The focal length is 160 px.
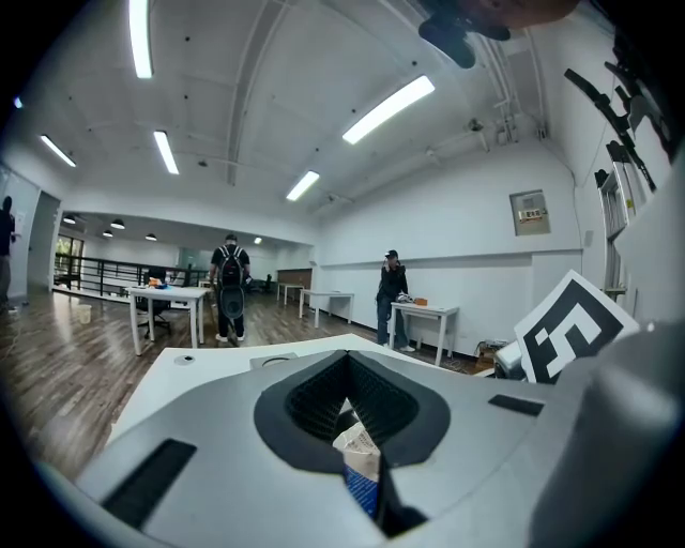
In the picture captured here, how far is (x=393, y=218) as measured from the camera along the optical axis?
2.91 m

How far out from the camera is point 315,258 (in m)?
4.96

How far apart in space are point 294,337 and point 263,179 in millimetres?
3677

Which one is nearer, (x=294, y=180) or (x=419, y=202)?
(x=419, y=202)

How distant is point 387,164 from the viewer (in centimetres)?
251.2

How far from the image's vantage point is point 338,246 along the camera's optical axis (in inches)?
166.02

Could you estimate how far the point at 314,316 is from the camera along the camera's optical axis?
4.17 m

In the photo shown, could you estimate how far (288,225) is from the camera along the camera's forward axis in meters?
4.43

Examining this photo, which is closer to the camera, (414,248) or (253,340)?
(253,340)

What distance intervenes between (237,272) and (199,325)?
2.964 ft

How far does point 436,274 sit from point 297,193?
302.8cm

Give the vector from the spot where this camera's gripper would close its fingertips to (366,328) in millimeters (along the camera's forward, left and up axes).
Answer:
(3278, -448, -1178)

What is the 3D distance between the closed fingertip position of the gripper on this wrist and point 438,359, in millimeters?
2136

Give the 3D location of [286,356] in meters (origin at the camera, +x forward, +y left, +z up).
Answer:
(0.360, 0.146, -0.211)

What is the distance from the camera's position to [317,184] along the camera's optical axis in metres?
3.57

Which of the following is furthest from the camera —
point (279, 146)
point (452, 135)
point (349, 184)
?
point (349, 184)

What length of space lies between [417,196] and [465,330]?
88.02 inches

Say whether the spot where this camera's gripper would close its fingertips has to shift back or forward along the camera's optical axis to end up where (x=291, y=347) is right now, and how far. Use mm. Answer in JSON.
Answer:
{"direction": "forward", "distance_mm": 461}

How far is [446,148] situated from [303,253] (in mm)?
5000

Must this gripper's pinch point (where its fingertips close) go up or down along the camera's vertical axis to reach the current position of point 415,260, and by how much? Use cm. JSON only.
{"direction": "up", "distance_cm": 23.4}

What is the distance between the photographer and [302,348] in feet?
1.88

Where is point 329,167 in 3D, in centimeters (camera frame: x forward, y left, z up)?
(297.6, 33.5, 212.6)

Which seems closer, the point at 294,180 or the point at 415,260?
the point at 415,260

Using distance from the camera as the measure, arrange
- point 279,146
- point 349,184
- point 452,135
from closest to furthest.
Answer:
point 452,135 → point 279,146 → point 349,184

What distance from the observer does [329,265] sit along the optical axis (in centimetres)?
465.2

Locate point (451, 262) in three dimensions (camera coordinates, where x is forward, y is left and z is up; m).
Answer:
(2.136, -1.549, 0.126)

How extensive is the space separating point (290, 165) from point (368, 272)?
284.3 cm
